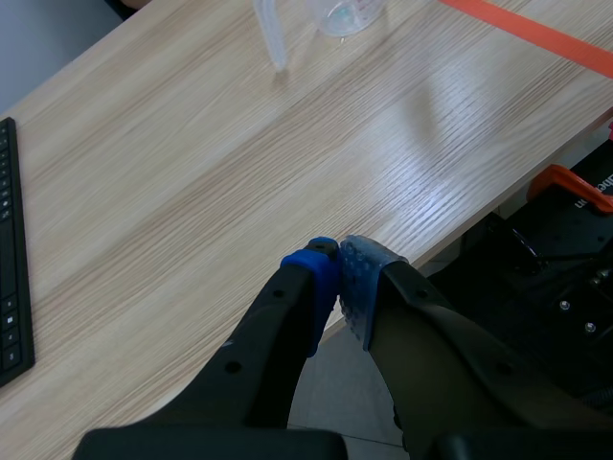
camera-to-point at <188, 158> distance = 0.389 m.
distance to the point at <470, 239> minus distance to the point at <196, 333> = 0.209 m.
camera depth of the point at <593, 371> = 0.386 m.
